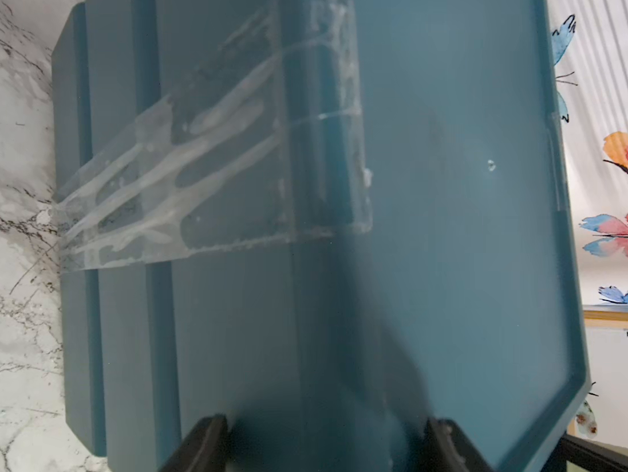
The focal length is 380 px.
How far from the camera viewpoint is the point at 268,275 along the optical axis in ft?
0.260

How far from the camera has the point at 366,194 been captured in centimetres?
8.1

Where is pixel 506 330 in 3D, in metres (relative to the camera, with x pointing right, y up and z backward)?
(0.066, -0.030, -0.132)

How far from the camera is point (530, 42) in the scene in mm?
179

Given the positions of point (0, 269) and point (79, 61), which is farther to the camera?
point (0, 269)

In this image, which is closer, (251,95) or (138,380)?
(251,95)

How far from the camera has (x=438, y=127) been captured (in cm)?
11.1

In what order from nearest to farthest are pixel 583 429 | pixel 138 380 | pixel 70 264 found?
pixel 138 380
pixel 70 264
pixel 583 429

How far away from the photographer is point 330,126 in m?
0.073

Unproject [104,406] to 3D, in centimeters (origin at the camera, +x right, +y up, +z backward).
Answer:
(-8.6, -6.5, -16.3)

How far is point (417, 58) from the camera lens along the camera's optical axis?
0.344 ft

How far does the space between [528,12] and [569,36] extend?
1.052ft

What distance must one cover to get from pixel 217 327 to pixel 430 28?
0.324ft

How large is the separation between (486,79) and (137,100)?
4.85 inches

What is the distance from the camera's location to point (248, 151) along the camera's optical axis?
8.3cm

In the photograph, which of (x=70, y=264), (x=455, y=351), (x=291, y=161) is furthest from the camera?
(x=70, y=264)

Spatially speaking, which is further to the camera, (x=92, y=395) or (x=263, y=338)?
(x=92, y=395)

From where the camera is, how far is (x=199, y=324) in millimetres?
101

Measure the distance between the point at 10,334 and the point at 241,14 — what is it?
0.223m

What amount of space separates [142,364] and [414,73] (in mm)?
120

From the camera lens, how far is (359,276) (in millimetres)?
74

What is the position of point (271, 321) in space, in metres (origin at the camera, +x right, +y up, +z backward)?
(-0.008, -0.016, -0.079)

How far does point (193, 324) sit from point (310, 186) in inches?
2.12
